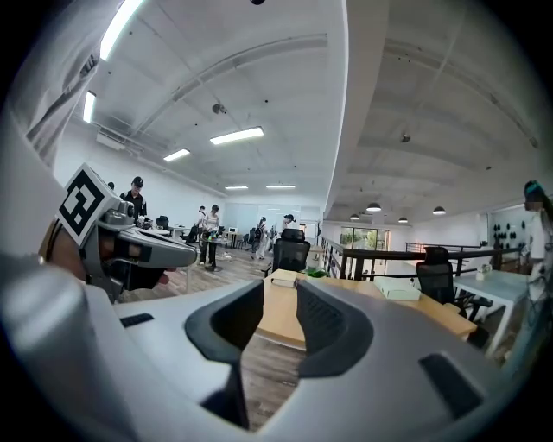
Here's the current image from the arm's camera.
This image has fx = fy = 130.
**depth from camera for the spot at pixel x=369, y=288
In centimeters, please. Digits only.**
77.5

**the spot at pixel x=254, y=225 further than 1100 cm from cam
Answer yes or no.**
no

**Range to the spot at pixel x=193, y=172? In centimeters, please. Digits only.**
478.2

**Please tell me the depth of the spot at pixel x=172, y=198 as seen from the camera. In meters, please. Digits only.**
4.379

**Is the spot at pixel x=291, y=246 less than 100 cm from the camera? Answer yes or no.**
no

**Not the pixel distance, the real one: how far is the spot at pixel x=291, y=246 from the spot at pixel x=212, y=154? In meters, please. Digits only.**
4.528

